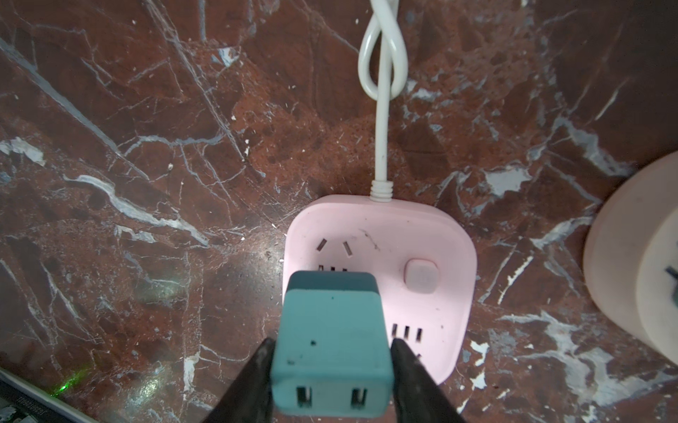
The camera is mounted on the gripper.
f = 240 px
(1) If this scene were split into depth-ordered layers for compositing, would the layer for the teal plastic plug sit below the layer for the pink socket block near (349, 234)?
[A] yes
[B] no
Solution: [B] no
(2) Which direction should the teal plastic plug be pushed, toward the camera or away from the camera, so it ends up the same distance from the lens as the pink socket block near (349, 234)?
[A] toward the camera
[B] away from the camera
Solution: [B] away from the camera
